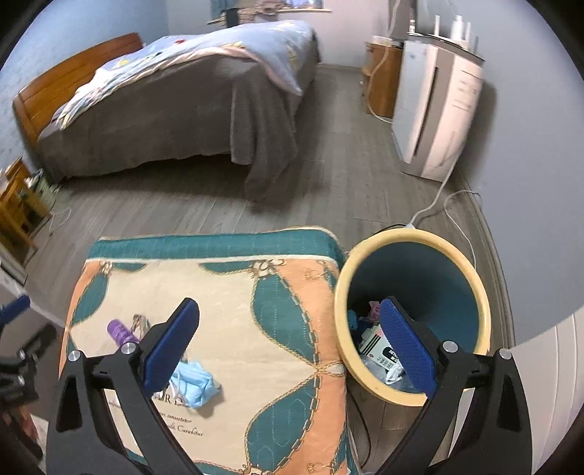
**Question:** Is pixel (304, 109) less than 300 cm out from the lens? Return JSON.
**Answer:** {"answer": true}

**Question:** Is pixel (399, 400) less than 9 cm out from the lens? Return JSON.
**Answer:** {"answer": false}

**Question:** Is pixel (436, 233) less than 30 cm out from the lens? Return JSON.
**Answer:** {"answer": false}

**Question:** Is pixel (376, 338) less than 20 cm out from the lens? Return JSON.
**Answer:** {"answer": false}

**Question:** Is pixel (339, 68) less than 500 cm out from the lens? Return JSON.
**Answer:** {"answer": true}

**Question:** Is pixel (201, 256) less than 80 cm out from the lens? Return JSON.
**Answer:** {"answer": true}

